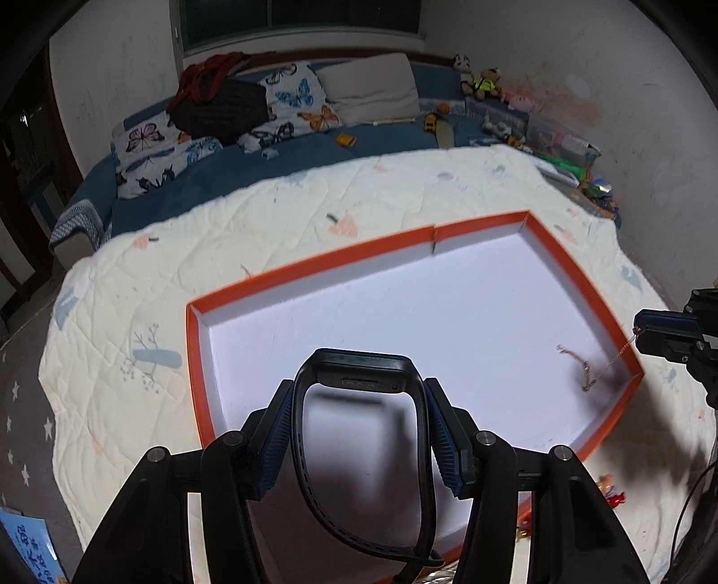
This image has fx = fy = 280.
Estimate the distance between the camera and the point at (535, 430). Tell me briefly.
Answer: About 16.2 cm.
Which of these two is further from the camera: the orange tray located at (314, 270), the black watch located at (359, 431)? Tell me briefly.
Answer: That's the orange tray.
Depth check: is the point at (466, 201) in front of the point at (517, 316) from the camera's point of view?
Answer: No.
